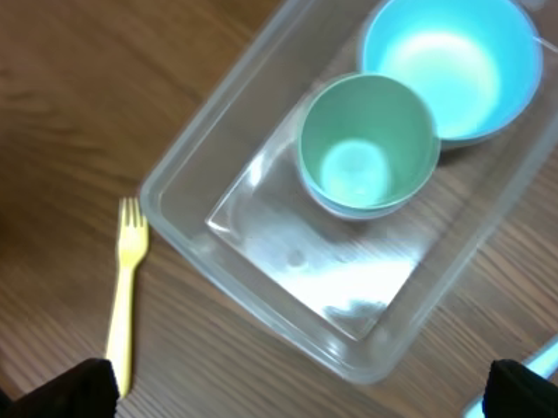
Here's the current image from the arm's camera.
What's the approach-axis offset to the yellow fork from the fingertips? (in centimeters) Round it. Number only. 26
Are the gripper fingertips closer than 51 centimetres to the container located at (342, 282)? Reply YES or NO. YES
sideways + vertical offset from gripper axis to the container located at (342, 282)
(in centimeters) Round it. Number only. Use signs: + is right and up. (4, -12)
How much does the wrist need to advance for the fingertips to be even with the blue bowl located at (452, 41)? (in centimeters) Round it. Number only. 31
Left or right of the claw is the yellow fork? left
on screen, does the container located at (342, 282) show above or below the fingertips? above
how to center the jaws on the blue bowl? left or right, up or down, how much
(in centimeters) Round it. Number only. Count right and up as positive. (12, 5)
